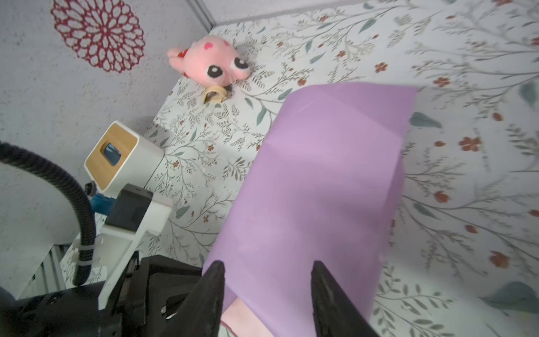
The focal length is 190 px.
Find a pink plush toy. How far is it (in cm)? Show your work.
Pixel: (212, 63)
Edge pixels: (182, 73), (238, 53)
Size in the image = √((238 − 182)² + (73 − 53)²) = 59 px
Real size ≈ 11.8 cm
Distance from the camera = focal length × real size / size in the image = 190 × 11.8 / 59 = 38.0 cm
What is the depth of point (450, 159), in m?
0.193
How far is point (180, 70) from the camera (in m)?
0.394
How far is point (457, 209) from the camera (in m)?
0.176
